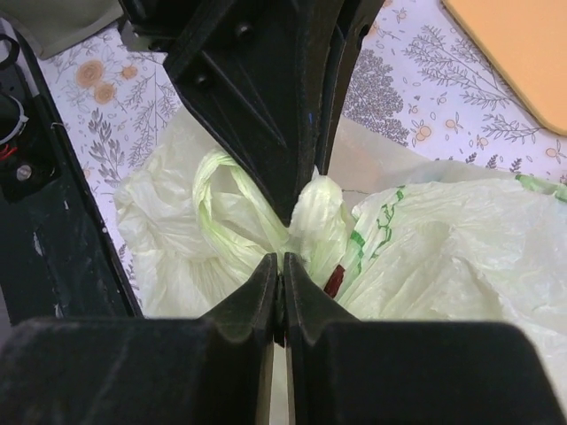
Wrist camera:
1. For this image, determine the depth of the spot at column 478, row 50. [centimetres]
34.2 cm
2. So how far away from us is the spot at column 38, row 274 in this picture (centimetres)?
36.7 cm
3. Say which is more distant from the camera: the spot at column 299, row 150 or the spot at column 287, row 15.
the spot at column 299, row 150
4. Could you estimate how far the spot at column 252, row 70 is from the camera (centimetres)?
13.2 cm
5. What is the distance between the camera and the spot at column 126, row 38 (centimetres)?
12.6 cm
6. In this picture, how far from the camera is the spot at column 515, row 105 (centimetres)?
32.1 cm
